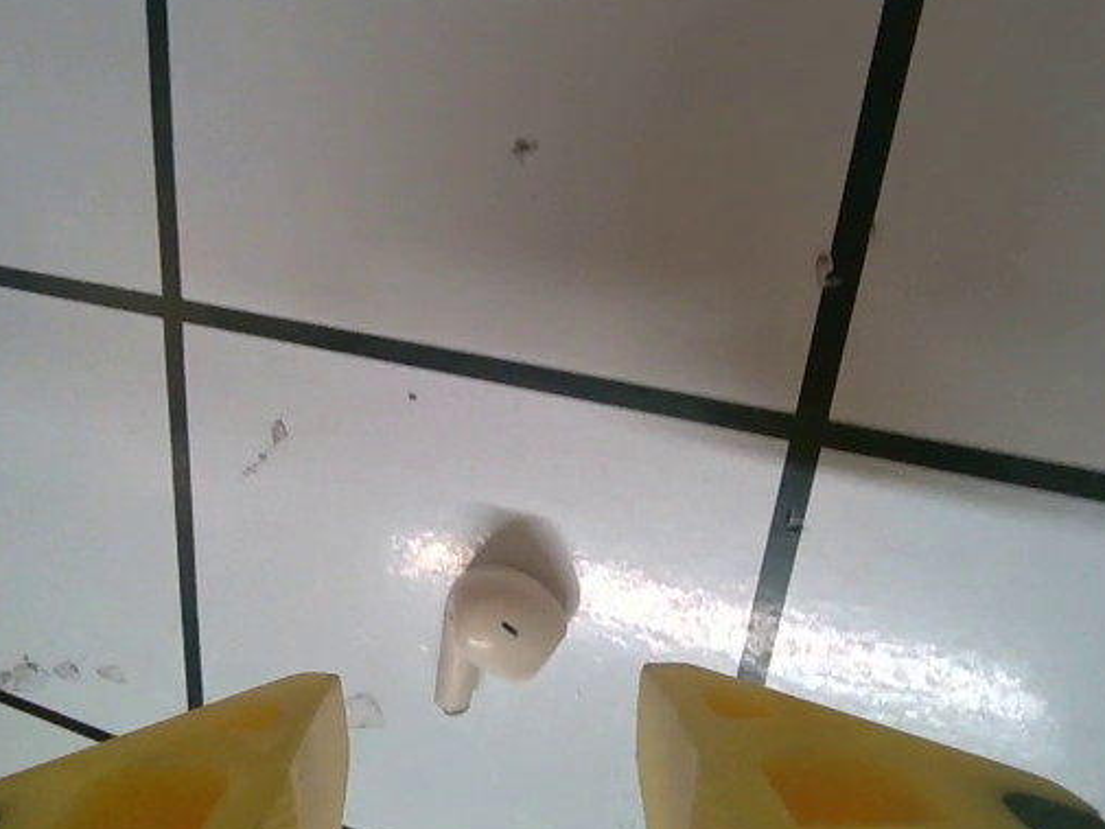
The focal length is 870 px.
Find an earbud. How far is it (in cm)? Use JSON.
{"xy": [502, 626], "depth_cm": 13.4}
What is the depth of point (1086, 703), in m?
0.11
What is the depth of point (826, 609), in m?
0.12
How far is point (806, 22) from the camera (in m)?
0.10
